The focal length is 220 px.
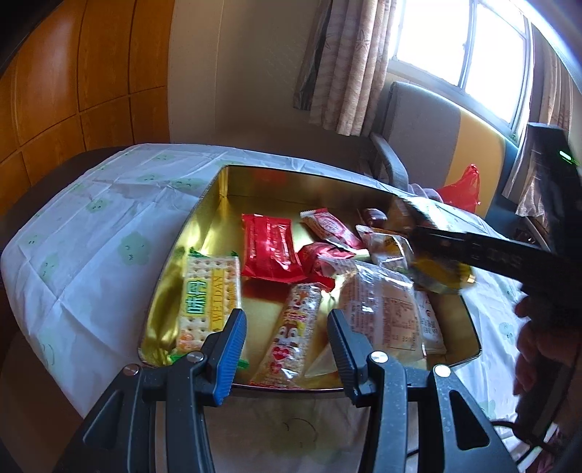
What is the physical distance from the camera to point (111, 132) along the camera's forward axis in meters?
0.85

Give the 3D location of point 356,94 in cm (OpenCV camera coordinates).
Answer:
(31.9, -72.5, 79.0)

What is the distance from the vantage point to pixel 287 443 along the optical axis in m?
0.12

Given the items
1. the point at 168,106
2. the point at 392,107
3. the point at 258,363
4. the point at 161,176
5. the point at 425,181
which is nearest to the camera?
the point at 258,363

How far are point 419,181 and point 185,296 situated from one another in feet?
3.85

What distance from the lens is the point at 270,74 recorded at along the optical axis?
3.303 feet

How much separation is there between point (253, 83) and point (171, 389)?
149.1 centimetres

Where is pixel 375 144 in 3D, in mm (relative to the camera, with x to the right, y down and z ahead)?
(398, -486, 856)

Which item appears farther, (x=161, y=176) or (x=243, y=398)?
(x=161, y=176)

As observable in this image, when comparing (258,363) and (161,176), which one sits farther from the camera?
(161,176)

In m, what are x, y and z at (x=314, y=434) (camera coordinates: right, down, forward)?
(0.021, 0.133, 0.124)

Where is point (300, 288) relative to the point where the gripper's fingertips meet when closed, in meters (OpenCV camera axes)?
(0.012, -0.005, 0.061)

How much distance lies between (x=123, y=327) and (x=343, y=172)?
1.560ft

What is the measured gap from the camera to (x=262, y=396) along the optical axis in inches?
5.27

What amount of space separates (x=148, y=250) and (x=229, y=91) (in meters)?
1.38

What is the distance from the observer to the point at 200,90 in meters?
1.14

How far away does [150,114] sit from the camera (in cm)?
110.8

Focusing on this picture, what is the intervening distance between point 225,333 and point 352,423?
0.429 ft

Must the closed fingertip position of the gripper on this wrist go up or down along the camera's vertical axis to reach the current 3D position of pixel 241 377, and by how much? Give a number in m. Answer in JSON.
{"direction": "down", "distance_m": 0.060}

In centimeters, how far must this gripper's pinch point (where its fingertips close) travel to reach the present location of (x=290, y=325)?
3.7

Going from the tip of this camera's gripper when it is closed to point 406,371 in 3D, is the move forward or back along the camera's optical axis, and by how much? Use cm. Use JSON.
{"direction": "back", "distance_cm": 6.3}

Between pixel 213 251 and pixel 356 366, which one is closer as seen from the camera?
pixel 356 366

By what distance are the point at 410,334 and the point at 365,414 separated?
74mm

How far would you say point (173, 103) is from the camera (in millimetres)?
1220

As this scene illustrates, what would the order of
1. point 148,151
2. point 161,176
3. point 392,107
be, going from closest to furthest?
1. point 161,176
2. point 148,151
3. point 392,107

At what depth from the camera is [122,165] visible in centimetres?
40.6

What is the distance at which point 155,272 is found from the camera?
0.21 metres
